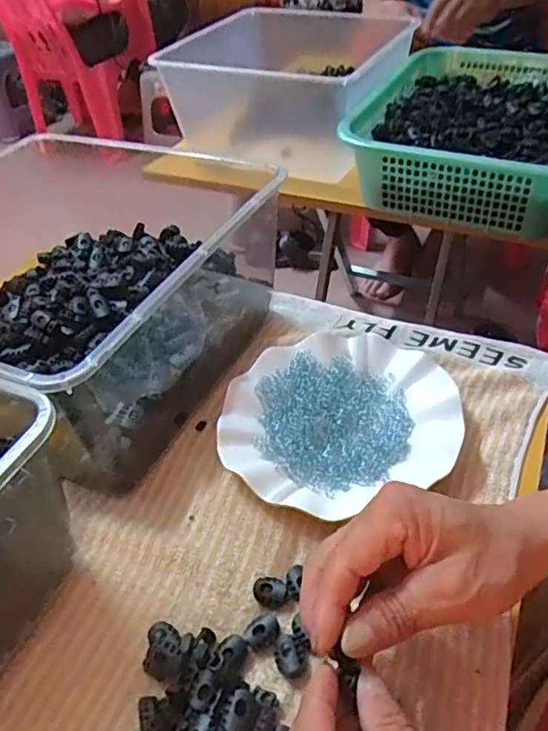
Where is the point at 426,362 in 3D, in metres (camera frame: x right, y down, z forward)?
(0.128, -0.002, 0.477)

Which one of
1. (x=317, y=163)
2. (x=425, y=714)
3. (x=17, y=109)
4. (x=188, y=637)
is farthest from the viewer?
(x=17, y=109)

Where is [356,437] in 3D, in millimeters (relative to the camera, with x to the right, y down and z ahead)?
(63, 55, 438)

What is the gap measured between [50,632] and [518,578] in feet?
0.92

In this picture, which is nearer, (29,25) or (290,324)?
(290,324)

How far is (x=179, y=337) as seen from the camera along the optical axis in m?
0.46

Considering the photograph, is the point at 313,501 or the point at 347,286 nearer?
the point at 313,501

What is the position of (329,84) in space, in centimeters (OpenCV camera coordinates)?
(6.5, -33.1, 68.2)

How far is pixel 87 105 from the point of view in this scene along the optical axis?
2.02 metres

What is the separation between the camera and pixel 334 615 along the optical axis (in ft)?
0.88

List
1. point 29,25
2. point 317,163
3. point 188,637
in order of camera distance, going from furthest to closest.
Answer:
point 29,25 > point 317,163 > point 188,637

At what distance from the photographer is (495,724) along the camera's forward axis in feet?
0.98

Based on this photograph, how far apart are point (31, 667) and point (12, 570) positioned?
0.242 feet

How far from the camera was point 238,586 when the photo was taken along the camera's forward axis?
1.221 ft

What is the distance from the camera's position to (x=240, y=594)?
36.9cm

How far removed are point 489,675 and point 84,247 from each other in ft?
1.56

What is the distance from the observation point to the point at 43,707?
33.1cm

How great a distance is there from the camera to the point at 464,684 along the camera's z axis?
31.3 cm

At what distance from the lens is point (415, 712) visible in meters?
0.30

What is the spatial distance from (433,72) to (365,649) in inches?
32.51

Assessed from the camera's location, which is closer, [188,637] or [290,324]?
[188,637]

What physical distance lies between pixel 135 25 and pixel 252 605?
209.3cm

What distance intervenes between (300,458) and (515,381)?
0.20 meters
